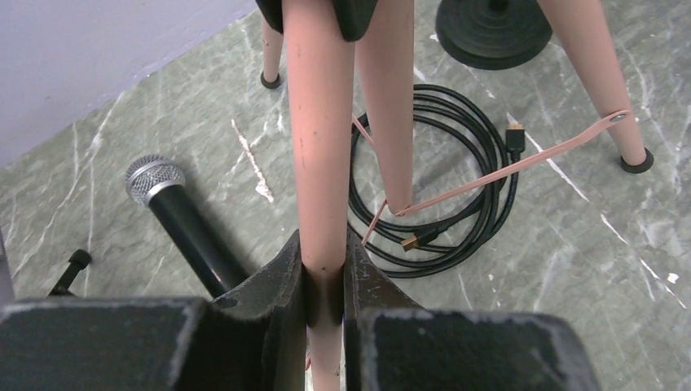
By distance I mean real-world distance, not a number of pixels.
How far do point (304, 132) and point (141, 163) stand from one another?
28.6 centimetres

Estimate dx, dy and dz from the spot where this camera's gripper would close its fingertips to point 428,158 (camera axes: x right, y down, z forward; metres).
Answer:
(0.081, -0.053, 0.168)

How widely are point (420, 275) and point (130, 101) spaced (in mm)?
370

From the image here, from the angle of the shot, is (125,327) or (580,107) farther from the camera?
(580,107)

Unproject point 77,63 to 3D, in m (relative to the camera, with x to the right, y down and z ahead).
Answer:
(-0.281, -0.141, 0.365)

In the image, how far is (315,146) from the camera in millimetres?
86

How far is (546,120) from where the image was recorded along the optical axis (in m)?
0.308

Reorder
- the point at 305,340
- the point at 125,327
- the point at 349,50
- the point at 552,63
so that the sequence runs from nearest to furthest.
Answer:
the point at 125,327 < the point at 349,50 < the point at 305,340 < the point at 552,63

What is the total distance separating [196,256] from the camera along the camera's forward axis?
0.293 meters

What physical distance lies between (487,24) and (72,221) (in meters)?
0.462

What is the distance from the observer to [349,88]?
0.273 feet

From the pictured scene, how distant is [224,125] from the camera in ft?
1.204

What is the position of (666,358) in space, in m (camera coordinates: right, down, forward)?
(0.226, 0.113, 0.245)

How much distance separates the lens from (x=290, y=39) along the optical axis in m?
0.077

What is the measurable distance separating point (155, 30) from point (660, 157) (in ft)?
1.615

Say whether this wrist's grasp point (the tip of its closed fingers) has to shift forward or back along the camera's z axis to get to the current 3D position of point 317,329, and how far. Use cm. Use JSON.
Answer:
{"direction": "back", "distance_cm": 3.4}

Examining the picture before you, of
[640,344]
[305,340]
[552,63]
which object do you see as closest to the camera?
[305,340]

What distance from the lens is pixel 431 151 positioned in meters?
0.319

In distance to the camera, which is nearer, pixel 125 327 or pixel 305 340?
pixel 125 327

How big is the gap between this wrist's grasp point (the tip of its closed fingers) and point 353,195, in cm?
16.9

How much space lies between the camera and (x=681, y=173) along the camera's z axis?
27.7 centimetres

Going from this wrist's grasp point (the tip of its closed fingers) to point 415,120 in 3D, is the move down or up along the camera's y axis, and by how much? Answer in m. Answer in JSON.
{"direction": "up", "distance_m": 0.087}

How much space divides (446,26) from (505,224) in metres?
0.195

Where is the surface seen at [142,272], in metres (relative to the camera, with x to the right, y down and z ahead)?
(-0.195, 0.072, 0.336)

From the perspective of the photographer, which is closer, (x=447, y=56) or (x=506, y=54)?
(x=506, y=54)

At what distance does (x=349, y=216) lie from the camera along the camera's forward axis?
315 mm

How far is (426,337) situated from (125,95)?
0.474 m
